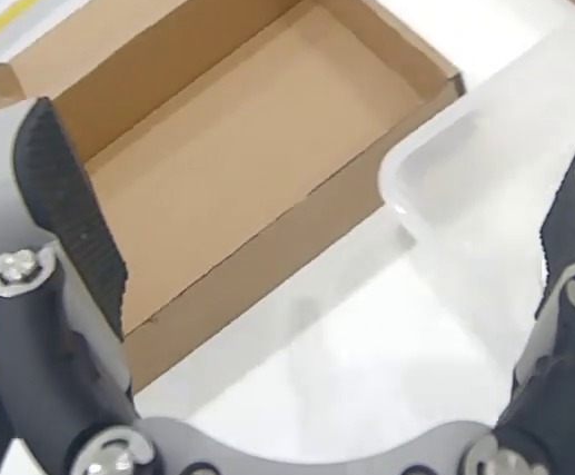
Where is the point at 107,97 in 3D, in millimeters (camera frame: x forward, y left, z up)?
(416, 146, 111)

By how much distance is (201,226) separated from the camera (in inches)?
15.08

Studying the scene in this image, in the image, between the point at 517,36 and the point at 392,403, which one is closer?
the point at 392,403

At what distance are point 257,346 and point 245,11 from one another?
0.26 m

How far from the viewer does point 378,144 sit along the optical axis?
0.938 feet

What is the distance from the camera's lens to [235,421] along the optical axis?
32.8 cm

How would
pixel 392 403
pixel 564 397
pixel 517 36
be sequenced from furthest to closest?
pixel 517 36
pixel 392 403
pixel 564 397

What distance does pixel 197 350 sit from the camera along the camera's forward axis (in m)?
0.35

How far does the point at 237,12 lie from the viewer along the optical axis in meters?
0.41

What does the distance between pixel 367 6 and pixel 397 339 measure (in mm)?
199

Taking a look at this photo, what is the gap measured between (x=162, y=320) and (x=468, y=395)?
0.16 m

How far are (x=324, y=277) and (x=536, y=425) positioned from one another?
0.26 meters

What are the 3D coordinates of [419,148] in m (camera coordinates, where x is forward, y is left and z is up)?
(0.238, -0.060, 0.040)

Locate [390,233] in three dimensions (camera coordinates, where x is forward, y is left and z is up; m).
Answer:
(0.331, -0.063, 0.003)

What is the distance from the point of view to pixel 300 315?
1.099 ft

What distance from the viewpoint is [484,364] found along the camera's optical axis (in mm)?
290

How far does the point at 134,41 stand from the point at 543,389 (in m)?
0.39

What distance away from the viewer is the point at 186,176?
40.5 centimetres

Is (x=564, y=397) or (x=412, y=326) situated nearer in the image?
(x=564, y=397)

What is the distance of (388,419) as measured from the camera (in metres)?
0.30

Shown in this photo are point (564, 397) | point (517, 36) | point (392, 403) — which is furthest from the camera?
point (517, 36)

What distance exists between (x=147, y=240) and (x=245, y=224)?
3.06 inches

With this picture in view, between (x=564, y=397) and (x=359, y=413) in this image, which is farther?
(x=359, y=413)
